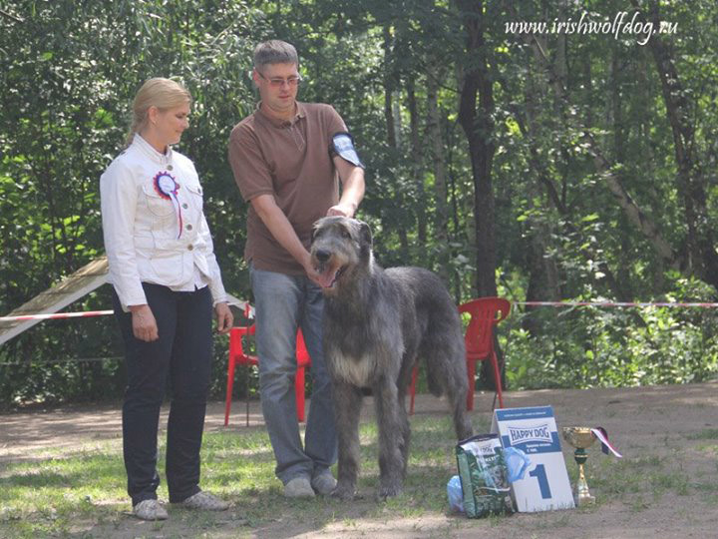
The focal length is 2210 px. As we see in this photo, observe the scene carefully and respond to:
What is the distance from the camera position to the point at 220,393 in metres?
27.4

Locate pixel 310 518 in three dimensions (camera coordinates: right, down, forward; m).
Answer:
(-0.21, 1.08, 9.63)

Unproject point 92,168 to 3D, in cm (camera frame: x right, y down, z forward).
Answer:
(-330, -125, 2735)

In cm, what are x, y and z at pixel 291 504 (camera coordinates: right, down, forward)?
(-31, 110, 1034)

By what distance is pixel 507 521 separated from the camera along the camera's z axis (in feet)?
30.2

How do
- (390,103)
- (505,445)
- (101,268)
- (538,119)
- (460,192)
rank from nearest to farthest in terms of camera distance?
(505,445), (101,268), (538,119), (390,103), (460,192)

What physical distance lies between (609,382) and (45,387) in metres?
6.86

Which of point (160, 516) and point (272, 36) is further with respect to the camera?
point (272, 36)

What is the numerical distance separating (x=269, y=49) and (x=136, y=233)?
4.66 ft

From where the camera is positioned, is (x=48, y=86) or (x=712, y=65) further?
(x=712, y=65)

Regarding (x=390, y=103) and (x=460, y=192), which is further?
(x=460, y=192)

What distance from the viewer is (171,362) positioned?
9957 mm

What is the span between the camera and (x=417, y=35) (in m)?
26.1

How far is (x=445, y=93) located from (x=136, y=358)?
3522cm

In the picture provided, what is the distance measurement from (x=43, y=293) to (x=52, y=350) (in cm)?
300

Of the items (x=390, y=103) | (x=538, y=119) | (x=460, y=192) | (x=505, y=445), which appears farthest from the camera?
(x=460, y=192)

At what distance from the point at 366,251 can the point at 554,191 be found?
25914 mm

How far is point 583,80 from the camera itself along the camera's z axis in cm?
4143

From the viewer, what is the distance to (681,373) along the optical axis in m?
26.1

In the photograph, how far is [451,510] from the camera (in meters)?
9.65

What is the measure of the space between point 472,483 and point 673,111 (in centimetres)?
2146

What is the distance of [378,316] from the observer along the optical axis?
10228mm

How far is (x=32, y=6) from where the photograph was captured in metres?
20.1
